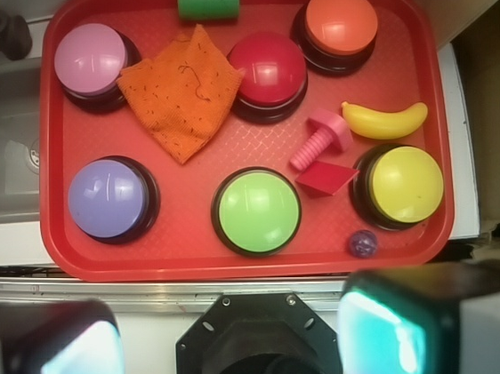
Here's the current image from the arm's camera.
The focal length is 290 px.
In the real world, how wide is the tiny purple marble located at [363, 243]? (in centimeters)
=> Probably around 2.7 cm.
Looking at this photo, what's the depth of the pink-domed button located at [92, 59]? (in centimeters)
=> It's 26.2 cm away.
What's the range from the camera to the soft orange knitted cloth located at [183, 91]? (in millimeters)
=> 267 mm from the camera.
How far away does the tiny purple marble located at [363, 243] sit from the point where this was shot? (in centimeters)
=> I'd say 27.5 cm.
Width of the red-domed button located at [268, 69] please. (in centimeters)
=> I'd put it at 5.9 cm.
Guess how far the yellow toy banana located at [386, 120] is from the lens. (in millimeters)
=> The yellow toy banana located at [386, 120] sits about 277 mm away.
